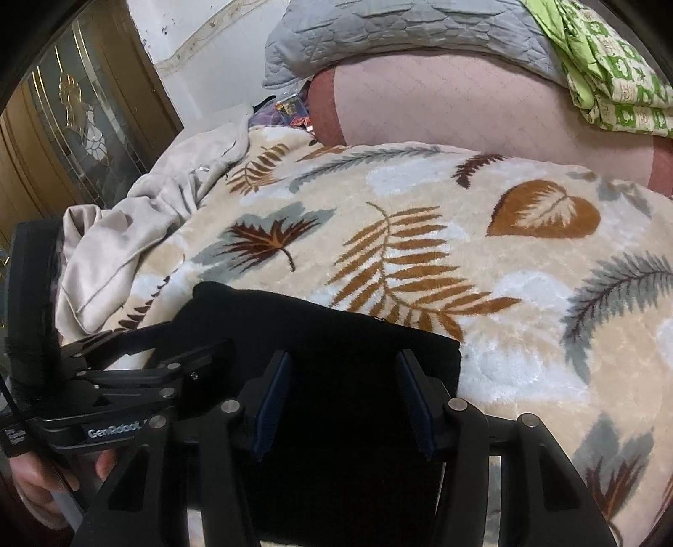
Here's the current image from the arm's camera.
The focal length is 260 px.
> How far would I have to move to get from the surface at (488, 122) to the surface at (510, 142) in a straight line?
47 mm
> How far would I have to move to get from the surface at (252, 164) to the surface at (234, 260) in a straight line?
259 mm
> How far would I have to move to get from the surface at (276, 411) to the surface at (232, 229) in a straight line?
272 mm
